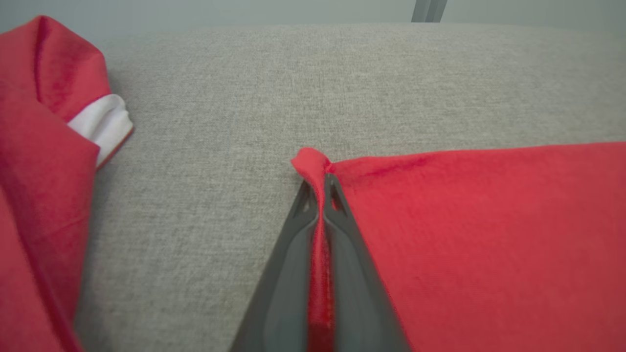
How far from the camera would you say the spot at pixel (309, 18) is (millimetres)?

approx. 492 millimetres

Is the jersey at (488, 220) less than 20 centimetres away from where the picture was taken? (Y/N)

Y

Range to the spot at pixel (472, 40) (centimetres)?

approx. 17.5 centimetres

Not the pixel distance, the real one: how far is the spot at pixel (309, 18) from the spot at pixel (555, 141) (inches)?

approx. 19.7 inches

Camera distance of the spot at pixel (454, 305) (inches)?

approx. 2.9 inches

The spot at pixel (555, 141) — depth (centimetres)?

approx. 11.0 centimetres

